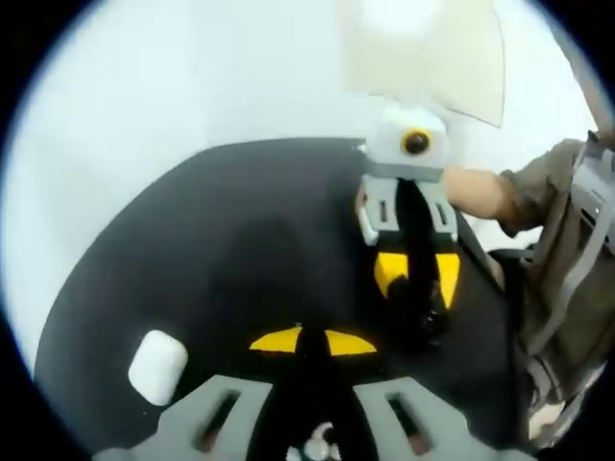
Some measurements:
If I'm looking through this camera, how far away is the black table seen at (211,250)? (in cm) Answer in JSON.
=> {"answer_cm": 20.5}
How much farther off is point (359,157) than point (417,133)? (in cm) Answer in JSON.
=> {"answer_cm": 28.0}
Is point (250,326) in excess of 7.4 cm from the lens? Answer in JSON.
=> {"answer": true}
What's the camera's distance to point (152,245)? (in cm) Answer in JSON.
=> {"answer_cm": 21.4}
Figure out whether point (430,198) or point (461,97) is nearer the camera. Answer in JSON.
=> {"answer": "point (430,198)"}
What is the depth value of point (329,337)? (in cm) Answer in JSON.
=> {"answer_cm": 9.6}
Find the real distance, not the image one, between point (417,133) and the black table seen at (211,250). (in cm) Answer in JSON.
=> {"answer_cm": 23.1}
